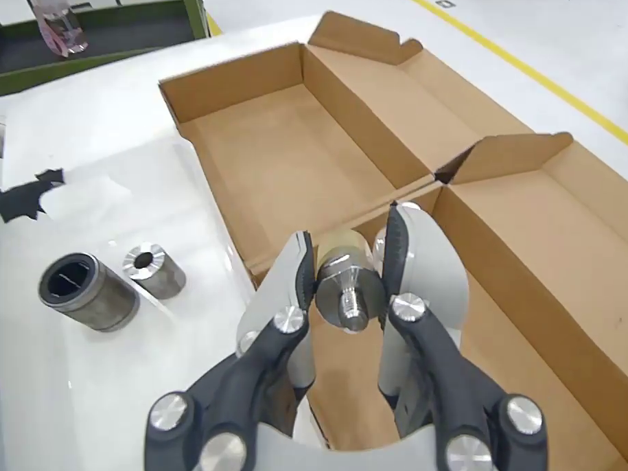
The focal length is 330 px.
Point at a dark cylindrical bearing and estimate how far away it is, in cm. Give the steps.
Location: (65, 285)
Opposite edges: (76, 320), (103, 264)
Apparent span = √((103 - 76)² + (320 - 264)²) = 62 px
Physical span ≈ 5.2 cm
Depth = focal length · physical span / apparent span = 330 · 5.2 / 62 = 27.7 cm
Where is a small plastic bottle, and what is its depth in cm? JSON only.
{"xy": [59, 26], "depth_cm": 86.3}
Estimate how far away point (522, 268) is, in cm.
29.3
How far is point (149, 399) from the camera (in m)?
0.283
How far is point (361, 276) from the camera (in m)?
0.112
